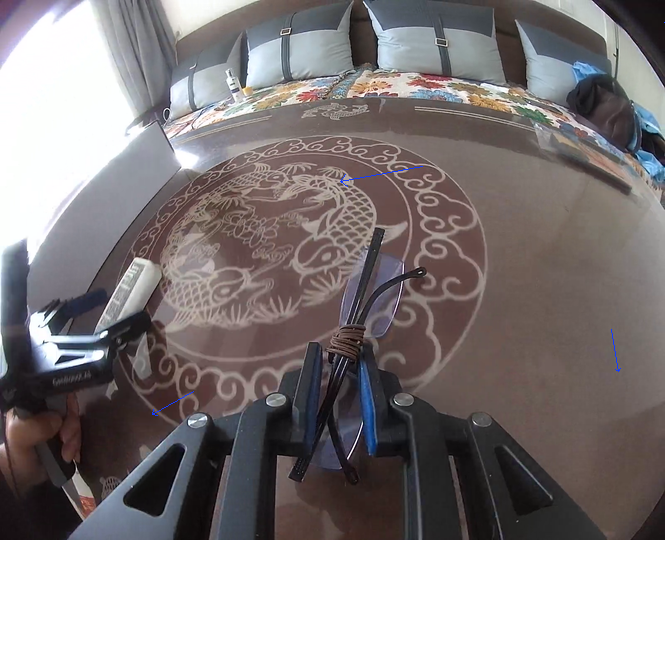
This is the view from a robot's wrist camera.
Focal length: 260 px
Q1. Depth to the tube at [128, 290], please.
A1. Approx. 171mm.

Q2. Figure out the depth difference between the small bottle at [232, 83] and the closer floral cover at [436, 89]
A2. Approx. 196mm.

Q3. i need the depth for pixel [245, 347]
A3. Approx. 144mm.

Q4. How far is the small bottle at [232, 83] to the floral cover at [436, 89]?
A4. Approx. 815mm.

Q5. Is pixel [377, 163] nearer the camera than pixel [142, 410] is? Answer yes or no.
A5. No.

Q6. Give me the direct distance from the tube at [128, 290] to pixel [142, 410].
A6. Approx. 105mm.

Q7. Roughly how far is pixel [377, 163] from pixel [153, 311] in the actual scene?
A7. Approx. 245mm.

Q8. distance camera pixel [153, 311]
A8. Approx. 174mm.

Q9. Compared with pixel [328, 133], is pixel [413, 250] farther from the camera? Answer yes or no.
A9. No.

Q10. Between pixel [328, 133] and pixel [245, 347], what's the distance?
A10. Approx. 280mm.

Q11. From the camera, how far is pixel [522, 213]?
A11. Approx. 168mm.

